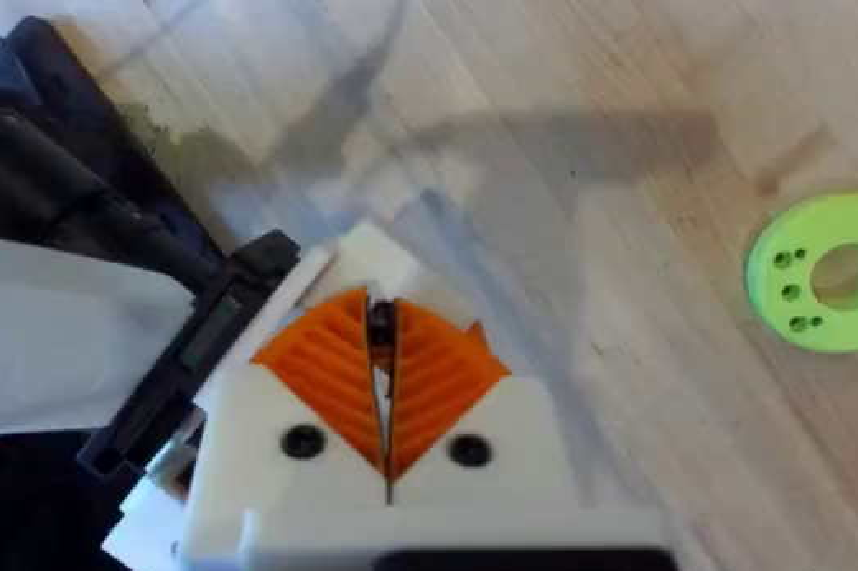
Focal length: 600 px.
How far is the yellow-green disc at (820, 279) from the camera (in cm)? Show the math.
True size ≈ 8.6 cm
Opposite edges: (820, 196), (820, 351)
Apparent size = 351 − 196 = 155 px
Distance = focal length × true size ÷ apparent size = 600 × 8.6 ÷ 155 = 33.3 cm
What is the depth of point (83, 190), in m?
0.221
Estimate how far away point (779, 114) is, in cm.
32.8
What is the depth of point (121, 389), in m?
0.196
